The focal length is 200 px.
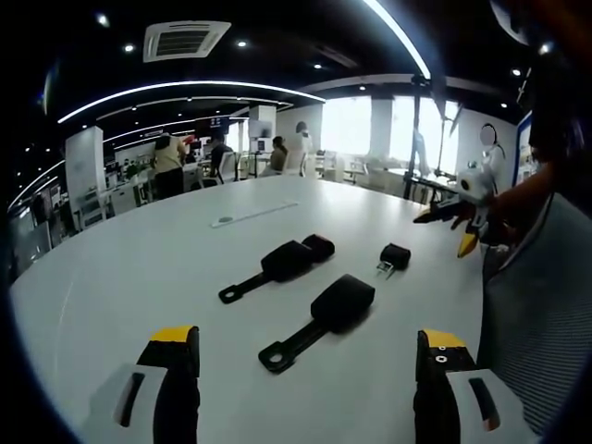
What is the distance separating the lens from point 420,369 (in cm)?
6.7

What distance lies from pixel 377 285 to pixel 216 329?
0.23m

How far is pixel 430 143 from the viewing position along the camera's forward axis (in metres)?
2.32

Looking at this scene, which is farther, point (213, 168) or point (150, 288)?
point (213, 168)

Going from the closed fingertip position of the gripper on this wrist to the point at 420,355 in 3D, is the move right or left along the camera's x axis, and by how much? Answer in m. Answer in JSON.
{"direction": "right", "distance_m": 0.056}

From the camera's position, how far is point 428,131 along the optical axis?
229.3 centimetres

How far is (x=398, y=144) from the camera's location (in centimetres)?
292.3

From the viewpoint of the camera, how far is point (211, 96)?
3.16 m

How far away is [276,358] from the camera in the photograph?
0.16 meters

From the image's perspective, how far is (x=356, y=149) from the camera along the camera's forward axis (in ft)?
11.38

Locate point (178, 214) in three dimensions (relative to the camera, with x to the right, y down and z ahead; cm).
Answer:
(-41.2, -7.4, 53.3)

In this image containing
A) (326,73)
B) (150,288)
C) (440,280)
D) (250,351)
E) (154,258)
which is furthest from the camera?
(326,73)

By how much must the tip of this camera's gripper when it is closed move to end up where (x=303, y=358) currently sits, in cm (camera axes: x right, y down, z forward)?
(-0.5, 6.1, 5.1)

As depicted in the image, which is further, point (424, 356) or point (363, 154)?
point (363, 154)

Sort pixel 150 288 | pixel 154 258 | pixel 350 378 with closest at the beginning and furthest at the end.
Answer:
pixel 350 378 → pixel 150 288 → pixel 154 258

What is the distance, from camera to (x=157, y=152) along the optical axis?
5.556 ft

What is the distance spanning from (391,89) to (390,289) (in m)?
4.04

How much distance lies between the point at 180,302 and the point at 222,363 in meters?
0.12

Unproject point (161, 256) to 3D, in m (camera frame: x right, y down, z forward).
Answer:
(-0.285, 0.039, 0.310)

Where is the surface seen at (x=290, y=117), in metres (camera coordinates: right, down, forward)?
(-0.379, -3.127, 4.399)

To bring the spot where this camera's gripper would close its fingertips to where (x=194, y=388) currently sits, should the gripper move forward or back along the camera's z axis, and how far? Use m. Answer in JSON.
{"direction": "back", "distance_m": 0.065}

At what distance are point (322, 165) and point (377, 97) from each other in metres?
1.86

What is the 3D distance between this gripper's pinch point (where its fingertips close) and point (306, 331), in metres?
0.09

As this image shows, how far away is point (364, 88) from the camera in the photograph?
299.2cm

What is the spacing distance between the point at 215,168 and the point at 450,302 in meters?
2.39

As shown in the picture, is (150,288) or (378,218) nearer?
(150,288)

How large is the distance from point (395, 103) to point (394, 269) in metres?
3.81
